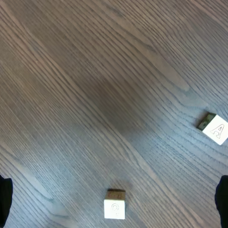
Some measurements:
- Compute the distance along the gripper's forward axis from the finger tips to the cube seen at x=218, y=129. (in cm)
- Roughly 16.6 centimeters.
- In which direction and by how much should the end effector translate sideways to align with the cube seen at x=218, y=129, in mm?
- About 151 millimeters to the right.
